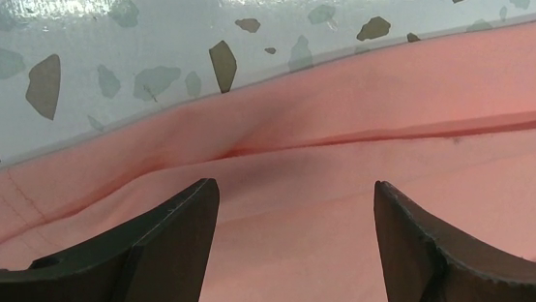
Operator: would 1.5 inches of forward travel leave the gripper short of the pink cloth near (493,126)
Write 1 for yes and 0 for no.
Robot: 1
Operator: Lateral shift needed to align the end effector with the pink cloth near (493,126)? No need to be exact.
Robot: right 5 inches
